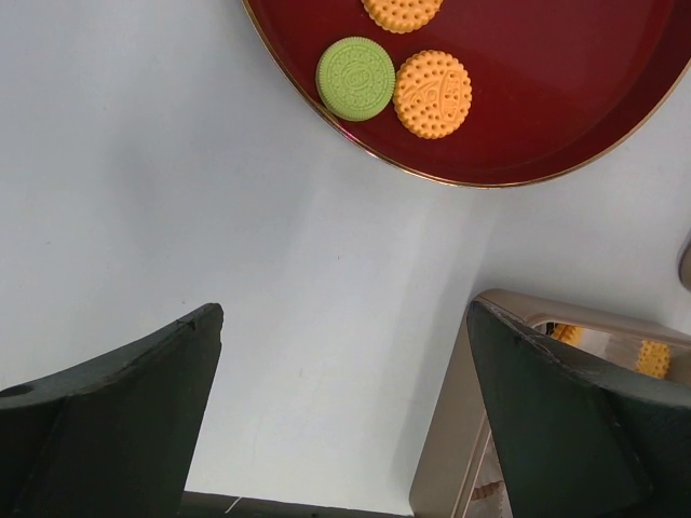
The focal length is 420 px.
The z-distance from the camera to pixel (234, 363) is 262 mm.
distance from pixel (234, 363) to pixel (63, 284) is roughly 106 mm
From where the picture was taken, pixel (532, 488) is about 99 mm away.
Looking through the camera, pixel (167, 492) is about 105 mm away.
